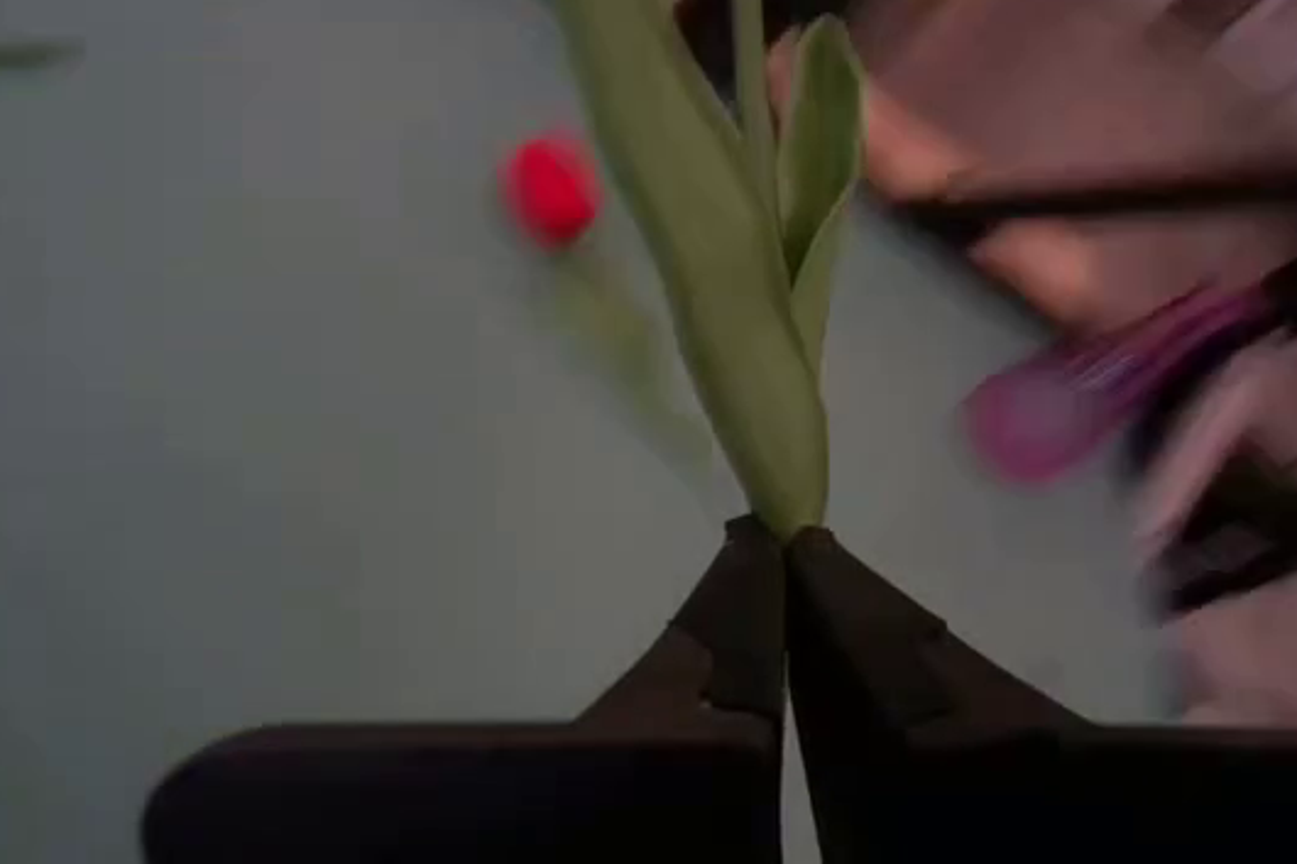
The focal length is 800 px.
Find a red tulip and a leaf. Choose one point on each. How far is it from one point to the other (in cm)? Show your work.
Red tulip: at (551, 189), depth ≈ 34.8 cm
Leaf: at (823, 128), depth ≈ 11.8 cm
Difference across the image ≈ 10.7 cm
Depth difference = 34.8 − 11.8 = 23.0 cm
Straight-line distance = √(difference across the image² + depth difference²) = √(10.7² + 23.0²) = 25.4 cm
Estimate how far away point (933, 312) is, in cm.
49.1
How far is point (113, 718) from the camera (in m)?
0.197
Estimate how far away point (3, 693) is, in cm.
18.9
